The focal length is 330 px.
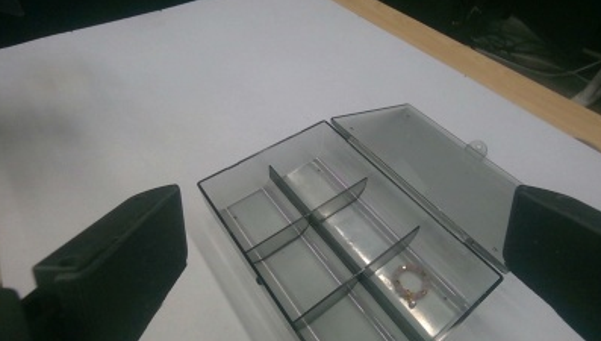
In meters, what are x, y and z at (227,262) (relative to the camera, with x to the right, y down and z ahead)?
(-0.056, 0.071, 0.253)

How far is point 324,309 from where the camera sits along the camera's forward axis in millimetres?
221

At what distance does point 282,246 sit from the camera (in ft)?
0.845

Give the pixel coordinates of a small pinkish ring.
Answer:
[411,285]

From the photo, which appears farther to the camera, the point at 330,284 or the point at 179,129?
the point at 179,129

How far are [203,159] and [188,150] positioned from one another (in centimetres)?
2.1

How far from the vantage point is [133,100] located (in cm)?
38.1

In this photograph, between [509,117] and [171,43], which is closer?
[509,117]

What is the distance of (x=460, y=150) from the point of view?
0.327 m

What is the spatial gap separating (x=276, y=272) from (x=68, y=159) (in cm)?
23.6

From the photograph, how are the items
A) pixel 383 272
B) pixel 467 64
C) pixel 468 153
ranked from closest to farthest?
pixel 383 272
pixel 468 153
pixel 467 64

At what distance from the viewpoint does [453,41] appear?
49.2cm

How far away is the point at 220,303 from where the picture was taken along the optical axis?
233mm

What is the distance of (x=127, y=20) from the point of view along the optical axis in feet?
1.670

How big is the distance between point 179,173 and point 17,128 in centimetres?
19.4

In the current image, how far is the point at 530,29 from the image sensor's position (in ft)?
5.199

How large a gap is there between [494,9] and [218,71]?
176.2cm

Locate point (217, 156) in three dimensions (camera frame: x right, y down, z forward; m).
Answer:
(-0.081, -0.013, 0.325)
